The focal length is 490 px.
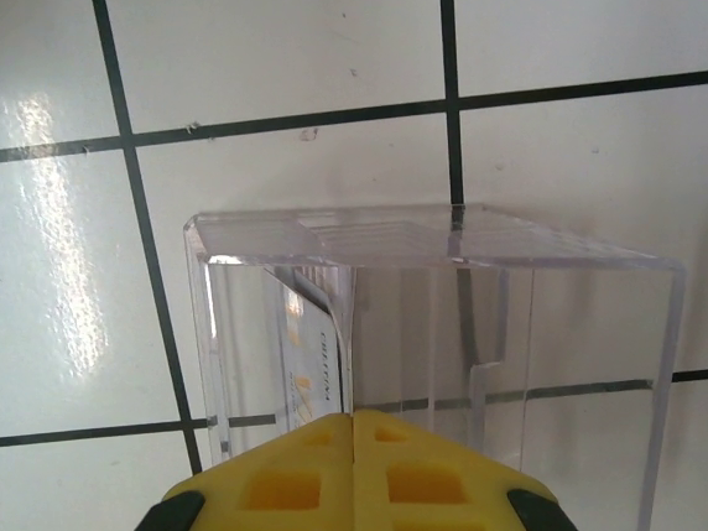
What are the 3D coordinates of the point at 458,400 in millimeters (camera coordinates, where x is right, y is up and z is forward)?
(36, -47, 171)

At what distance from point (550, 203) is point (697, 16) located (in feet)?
0.217

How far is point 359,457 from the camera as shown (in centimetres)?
7.2

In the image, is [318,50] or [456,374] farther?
[456,374]

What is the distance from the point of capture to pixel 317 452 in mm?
74

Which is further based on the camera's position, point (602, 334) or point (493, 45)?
point (602, 334)

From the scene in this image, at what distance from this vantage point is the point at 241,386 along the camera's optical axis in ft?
0.556

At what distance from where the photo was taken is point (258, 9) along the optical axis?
139mm

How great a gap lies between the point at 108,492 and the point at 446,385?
0.132 meters

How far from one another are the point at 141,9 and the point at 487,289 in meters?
0.135

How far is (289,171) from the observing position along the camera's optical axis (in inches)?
5.97

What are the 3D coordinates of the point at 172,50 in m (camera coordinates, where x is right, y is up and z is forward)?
(-0.054, 0.064, 0.142)

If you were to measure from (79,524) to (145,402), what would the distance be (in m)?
0.061

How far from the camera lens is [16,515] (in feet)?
0.601

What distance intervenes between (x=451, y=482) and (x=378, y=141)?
10.6 cm

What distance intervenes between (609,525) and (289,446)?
0.173 m

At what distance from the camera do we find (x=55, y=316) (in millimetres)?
163

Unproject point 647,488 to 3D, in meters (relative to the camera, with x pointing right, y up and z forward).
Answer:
(0.110, -0.084, 0.186)

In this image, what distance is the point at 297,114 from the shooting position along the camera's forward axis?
147mm

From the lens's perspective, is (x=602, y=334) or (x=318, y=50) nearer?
(x=318, y=50)

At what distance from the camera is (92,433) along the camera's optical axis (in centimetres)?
17.5
